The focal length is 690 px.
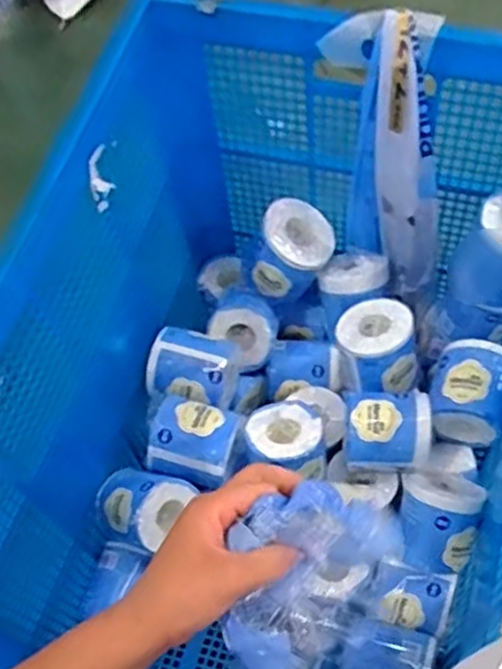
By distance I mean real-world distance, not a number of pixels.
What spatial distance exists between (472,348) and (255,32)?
1.495 feet

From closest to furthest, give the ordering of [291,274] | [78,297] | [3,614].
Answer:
1. [3,614]
2. [78,297]
3. [291,274]

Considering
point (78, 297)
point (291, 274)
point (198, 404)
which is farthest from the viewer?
point (291, 274)

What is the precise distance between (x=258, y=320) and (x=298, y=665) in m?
0.502

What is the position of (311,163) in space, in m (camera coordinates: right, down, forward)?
(0.085, -0.219, 1.025)

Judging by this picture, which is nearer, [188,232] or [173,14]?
[173,14]

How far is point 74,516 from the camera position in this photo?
34.73 inches

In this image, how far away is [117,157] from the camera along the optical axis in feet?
2.897

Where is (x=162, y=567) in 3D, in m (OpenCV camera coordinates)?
(-0.050, 0.130, 0.371)

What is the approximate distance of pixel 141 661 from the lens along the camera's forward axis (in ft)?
1.196

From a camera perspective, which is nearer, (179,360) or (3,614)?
(3,614)

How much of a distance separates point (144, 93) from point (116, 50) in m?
0.052

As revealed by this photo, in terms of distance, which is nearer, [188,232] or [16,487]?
[16,487]

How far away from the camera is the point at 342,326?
0.970 m

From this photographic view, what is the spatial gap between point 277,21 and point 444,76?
0.664ft

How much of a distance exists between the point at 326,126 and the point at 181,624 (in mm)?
754

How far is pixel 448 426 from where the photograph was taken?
92.3cm

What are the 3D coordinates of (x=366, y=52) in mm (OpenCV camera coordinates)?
(132, -296, 857)

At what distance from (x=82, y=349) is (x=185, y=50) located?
367 millimetres

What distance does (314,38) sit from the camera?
89.9 centimetres

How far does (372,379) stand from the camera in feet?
3.165

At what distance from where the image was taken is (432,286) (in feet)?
3.612

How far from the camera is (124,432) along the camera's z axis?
38.97 inches
